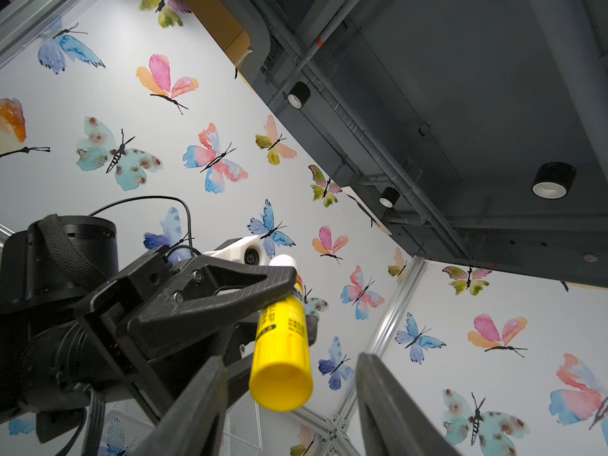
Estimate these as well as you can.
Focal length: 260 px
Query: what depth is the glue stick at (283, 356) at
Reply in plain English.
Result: Roughly 91 millimeters.
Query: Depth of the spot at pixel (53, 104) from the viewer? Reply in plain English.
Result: 431 millimeters.
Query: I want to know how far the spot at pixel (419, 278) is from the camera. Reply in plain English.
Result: The spot at pixel (419, 278) sits about 853 millimeters away.
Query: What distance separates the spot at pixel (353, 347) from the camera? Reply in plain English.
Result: 785 millimeters from the camera.
